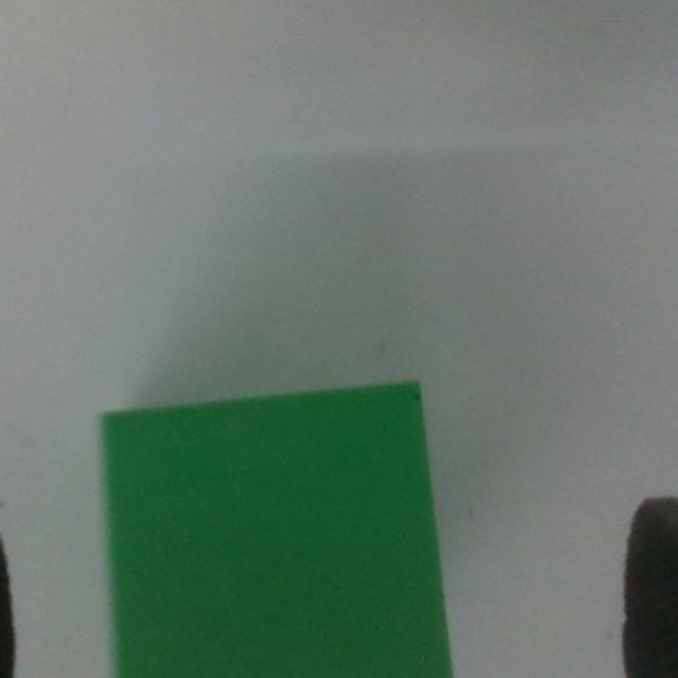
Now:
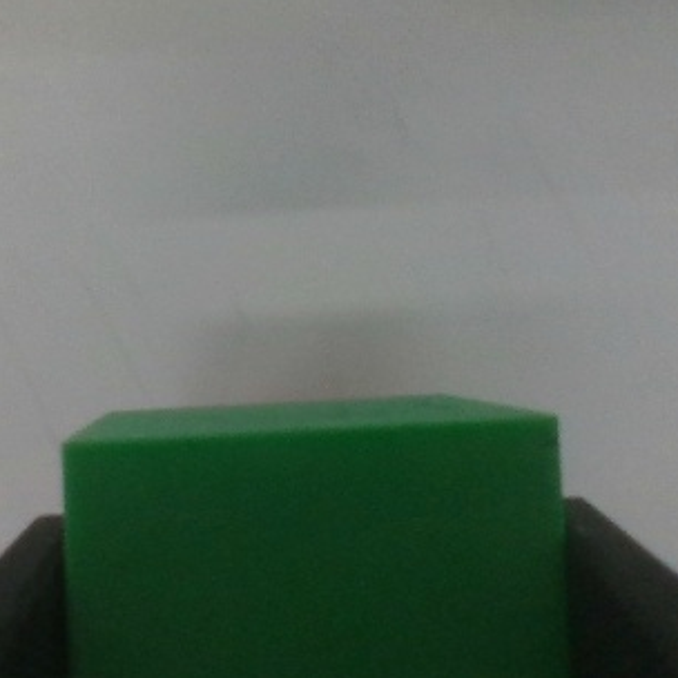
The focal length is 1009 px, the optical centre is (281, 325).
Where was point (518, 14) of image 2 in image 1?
out of view
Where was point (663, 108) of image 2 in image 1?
out of view
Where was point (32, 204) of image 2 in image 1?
out of view
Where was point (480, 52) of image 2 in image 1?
out of view
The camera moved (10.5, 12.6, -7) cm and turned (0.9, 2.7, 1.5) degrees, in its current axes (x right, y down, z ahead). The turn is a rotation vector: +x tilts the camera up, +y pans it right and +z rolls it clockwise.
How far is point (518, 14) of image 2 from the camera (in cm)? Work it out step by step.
Match in image 1: out of view, so can't triangulate
Depth ≈ 29.5 cm
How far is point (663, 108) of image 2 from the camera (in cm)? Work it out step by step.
Match in image 1: out of view, so can't triangulate
Depth ≈ 29.5 cm
